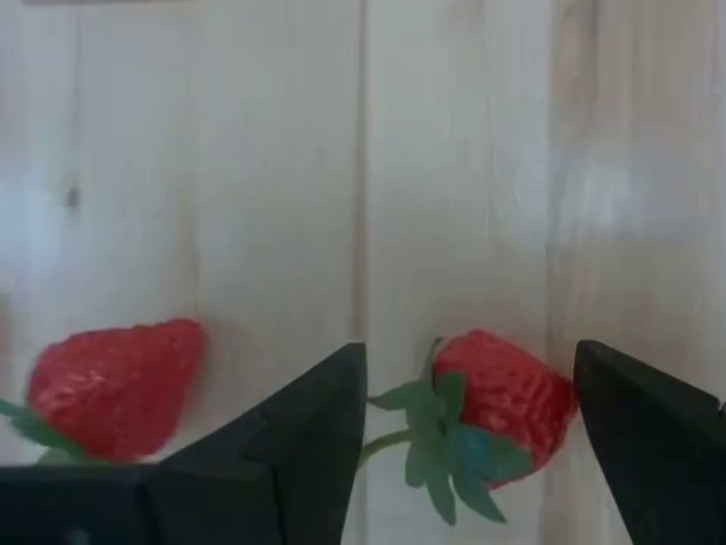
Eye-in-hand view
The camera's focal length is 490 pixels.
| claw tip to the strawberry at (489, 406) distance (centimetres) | 1.2 |
